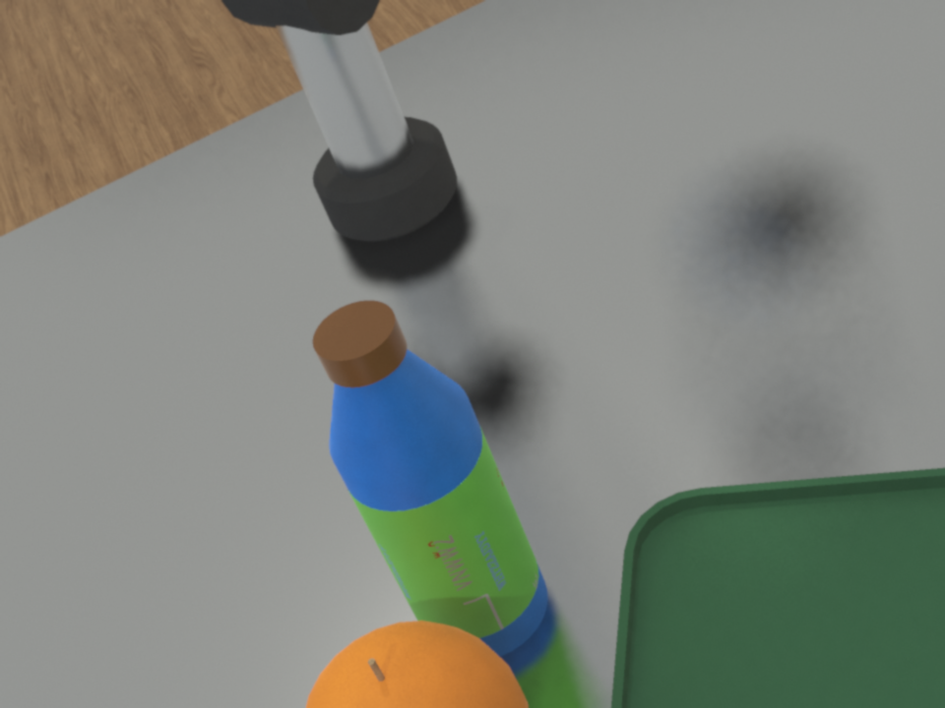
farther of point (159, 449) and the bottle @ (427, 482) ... Point (159, 449).
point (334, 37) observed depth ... 28.6 inches.
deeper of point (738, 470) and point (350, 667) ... Point (738, 470).
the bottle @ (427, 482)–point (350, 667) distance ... 2.7 inches.
